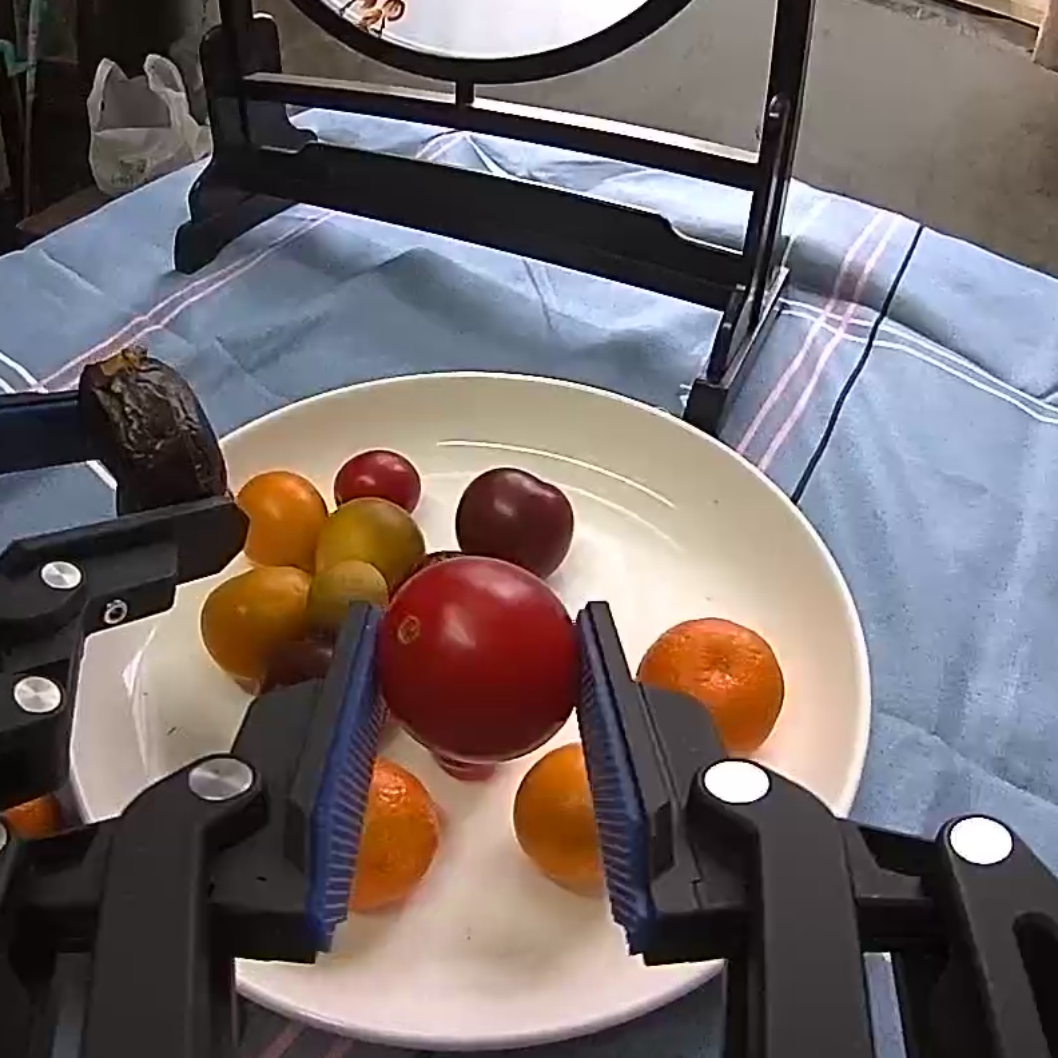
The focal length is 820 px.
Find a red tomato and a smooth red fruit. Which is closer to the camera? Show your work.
Red tomato: at (368, 476), depth ≈ 30.0 cm
Smooth red fruit: at (478, 651), depth ≈ 10.5 cm
Comparison: 10.5 < 30.0
Answer: smooth red fruit
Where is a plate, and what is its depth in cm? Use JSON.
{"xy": [486, 958], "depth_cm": 18.6}
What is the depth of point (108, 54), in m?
1.36
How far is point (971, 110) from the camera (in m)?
0.83
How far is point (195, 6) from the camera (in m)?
1.46
